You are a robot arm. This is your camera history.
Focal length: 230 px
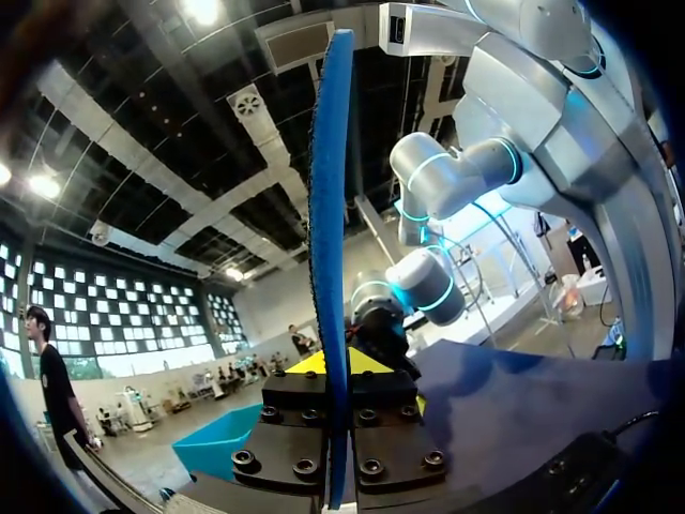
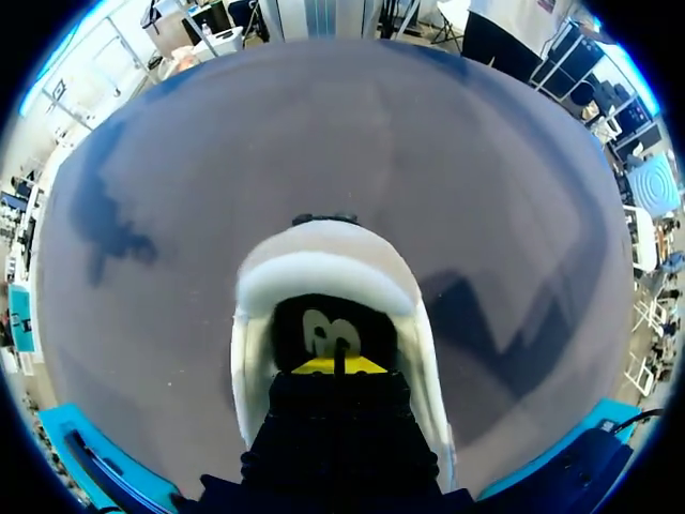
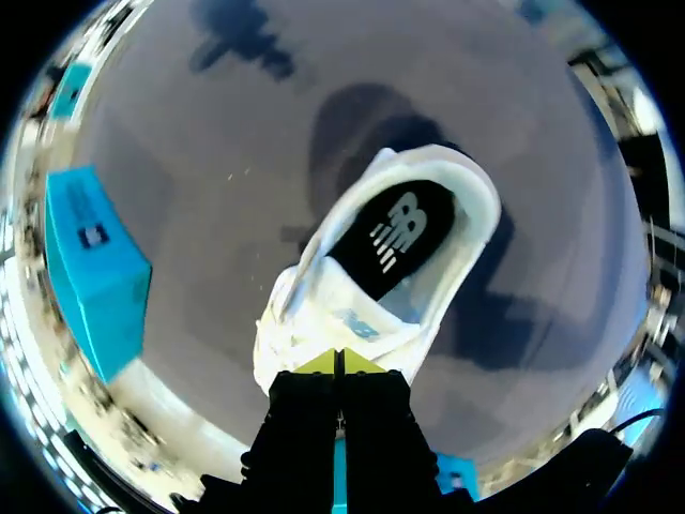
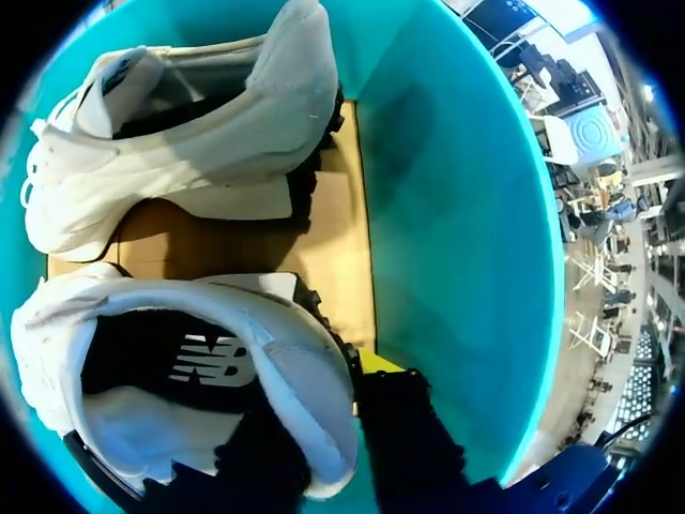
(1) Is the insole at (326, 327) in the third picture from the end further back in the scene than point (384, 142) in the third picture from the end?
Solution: No
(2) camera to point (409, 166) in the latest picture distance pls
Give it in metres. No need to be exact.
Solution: It's about 0.1 meters away.
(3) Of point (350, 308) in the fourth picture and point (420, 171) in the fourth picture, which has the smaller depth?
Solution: I'd say point (420, 171) in the fourth picture.
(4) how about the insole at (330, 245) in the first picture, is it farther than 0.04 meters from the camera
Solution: Yes
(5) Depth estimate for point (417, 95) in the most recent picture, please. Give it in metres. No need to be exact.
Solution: It's 0.1 meters away.
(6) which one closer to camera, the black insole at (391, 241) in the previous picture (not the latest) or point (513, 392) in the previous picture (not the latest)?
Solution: It looks like the black insole at (391, 241) in the previous picture (not the latest) is nearer.
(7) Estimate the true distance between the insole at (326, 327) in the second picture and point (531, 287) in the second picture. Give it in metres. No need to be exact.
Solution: Around 0.2 meters.
